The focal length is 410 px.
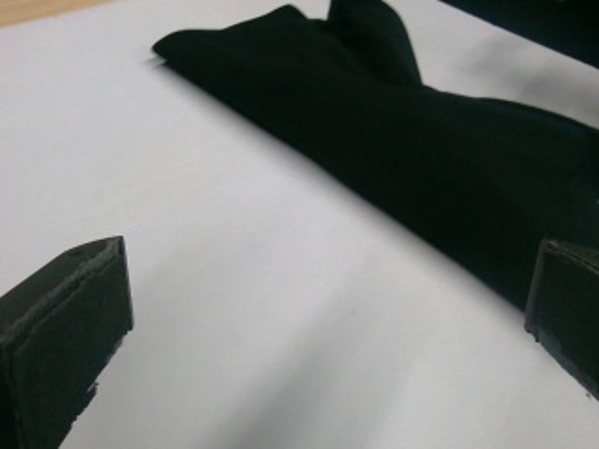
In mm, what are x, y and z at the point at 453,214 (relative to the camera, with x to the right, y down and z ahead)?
(91, -6, 240)

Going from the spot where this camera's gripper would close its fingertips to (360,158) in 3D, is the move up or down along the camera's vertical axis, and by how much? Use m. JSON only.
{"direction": "up", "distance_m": 0.048}

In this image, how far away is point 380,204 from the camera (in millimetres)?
246

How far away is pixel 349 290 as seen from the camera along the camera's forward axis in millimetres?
205

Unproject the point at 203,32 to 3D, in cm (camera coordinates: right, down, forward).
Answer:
(-7.4, -14.7, 30.8)

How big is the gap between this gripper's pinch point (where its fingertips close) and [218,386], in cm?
8.8

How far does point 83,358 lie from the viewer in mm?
69

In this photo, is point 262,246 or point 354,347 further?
point 262,246

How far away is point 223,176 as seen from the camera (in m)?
0.24

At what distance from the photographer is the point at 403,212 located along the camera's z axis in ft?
0.80

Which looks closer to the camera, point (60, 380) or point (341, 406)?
point (60, 380)

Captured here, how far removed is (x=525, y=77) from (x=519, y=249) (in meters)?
0.27

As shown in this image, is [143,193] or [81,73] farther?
[81,73]

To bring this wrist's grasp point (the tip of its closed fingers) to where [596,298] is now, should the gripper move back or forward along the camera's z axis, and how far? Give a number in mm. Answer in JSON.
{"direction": "back", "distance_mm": 38}

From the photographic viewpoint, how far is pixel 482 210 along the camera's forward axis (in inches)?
9.43

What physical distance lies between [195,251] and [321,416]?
0.10 meters

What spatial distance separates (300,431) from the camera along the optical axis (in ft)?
0.52

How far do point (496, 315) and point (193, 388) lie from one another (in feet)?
0.51

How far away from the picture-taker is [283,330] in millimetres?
185

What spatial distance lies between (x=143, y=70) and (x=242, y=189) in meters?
0.14

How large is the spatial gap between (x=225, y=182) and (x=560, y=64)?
1.415 feet

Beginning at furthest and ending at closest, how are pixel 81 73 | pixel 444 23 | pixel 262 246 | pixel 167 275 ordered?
pixel 444 23
pixel 81 73
pixel 262 246
pixel 167 275

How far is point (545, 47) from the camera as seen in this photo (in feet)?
1.63

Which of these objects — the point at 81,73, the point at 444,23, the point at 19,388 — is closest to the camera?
the point at 19,388

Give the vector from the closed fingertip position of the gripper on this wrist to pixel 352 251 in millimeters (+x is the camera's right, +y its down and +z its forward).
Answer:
(21, 8, 110)

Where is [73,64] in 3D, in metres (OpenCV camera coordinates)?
(-0.163, -0.116, 0.287)

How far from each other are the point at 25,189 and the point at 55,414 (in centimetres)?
18.6
